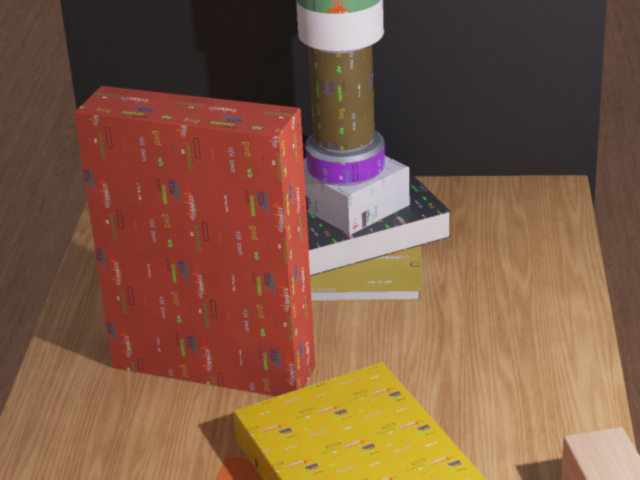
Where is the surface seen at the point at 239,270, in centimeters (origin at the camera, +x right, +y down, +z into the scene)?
(-7.4, 2.8, 134.0)

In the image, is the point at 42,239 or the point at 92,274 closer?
the point at 92,274

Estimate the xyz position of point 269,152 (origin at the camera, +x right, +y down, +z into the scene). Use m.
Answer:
(-0.044, -0.076, 1.262)

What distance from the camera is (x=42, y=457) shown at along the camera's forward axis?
1.35 metres

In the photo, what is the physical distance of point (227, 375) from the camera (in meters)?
1.41

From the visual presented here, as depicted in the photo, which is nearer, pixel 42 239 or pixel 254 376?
pixel 254 376

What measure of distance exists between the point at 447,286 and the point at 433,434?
29.0 centimetres

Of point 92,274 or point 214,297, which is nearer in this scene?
point 214,297

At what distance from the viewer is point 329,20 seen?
1459 mm

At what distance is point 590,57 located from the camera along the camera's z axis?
166.4 centimetres

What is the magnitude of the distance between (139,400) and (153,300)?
0.10 m

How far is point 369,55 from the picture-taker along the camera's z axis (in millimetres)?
1504

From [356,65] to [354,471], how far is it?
446 mm

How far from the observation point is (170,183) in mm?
1314

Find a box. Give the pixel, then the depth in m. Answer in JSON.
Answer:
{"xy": [200, 237], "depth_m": 1.335}

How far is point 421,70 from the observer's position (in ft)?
5.53

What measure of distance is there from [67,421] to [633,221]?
1.68 metres

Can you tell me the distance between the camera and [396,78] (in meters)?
1.69
